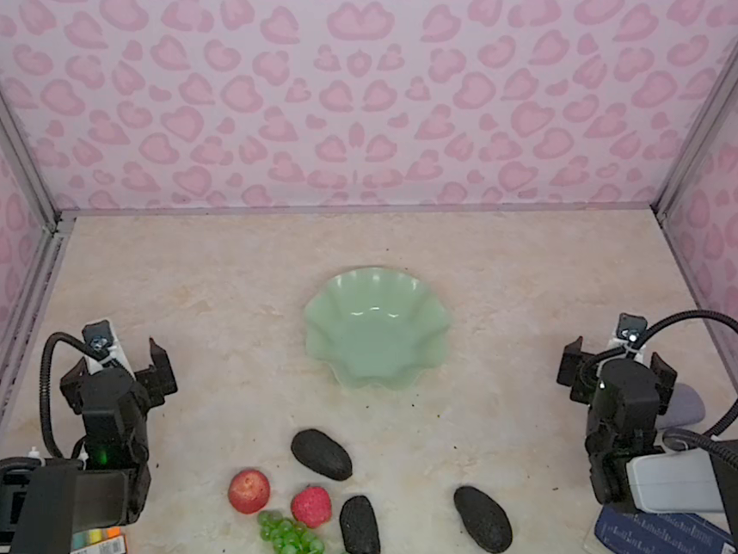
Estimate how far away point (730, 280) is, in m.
1.085
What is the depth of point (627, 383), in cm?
72.4
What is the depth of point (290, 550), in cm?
79.2
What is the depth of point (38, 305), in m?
1.126
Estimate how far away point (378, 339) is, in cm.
104.0
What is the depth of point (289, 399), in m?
0.983
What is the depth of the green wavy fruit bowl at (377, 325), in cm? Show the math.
Actual size ≈ 22.9 cm
Edge pixels: (304, 325), (450, 325)
Apparent size = 450 − 304 = 146 px
Focal length ≈ 640 px
Distance from the camera = focal length × actual size / apparent size = 640 × 22.9 / 146 = 100.4 cm
